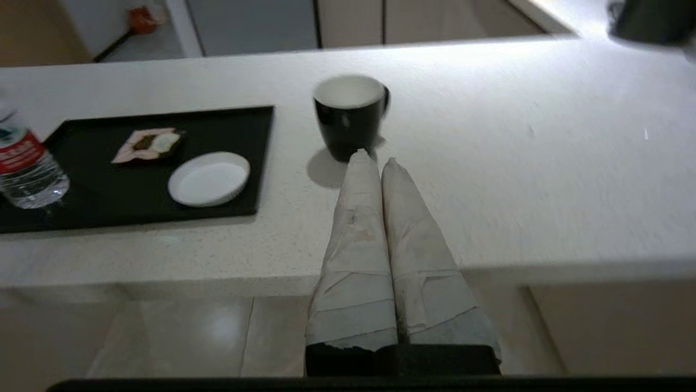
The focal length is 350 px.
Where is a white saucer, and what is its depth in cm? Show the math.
Pixel: (209, 180)
Edge pixels: (169, 179), (247, 179)
Size in pixels = 247 - 169 = 78 px
True size ~ 10.4 cm
Depth = focal length * true size / size in pixels = 350 * 10.4 / 78 = 46.7 cm
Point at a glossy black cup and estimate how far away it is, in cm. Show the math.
Pixel: (351, 97)
Edge pixels: (319, 124), (387, 107)
Size in pixels = sqrt((387 - 319)**2 + (124 - 107)**2) = 70 px
True size ~ 9.0 cm
Depth = focal length * true size / size in pixels = 350 * 9.0 / 70 = 45.0 cm
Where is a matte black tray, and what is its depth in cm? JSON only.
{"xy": [117, 196], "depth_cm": 46.1}
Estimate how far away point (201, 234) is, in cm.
40.8
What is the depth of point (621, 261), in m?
0.364
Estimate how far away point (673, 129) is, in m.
0.512
